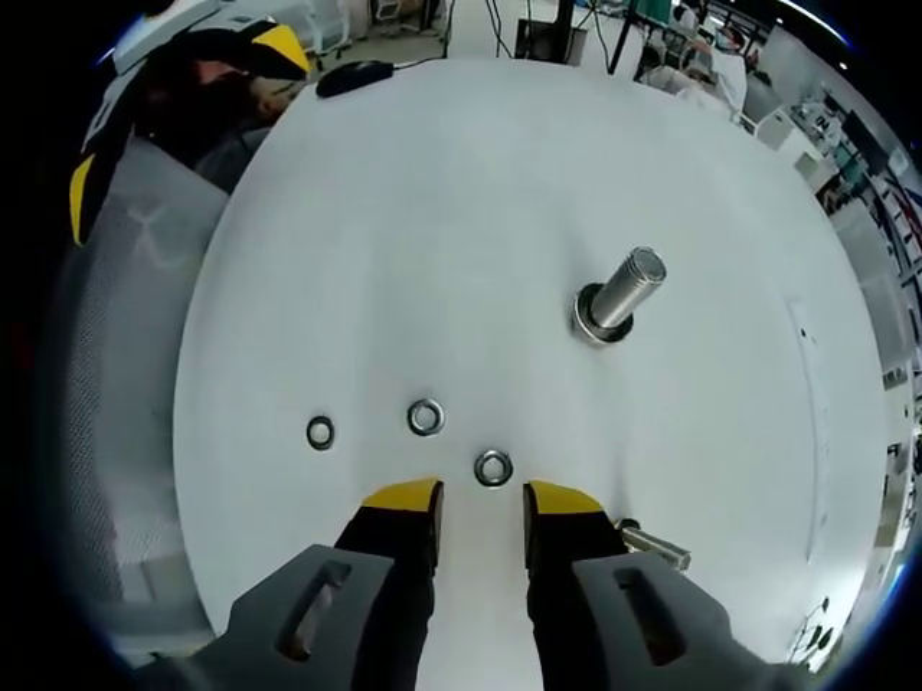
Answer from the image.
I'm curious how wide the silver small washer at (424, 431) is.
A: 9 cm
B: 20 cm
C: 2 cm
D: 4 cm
C
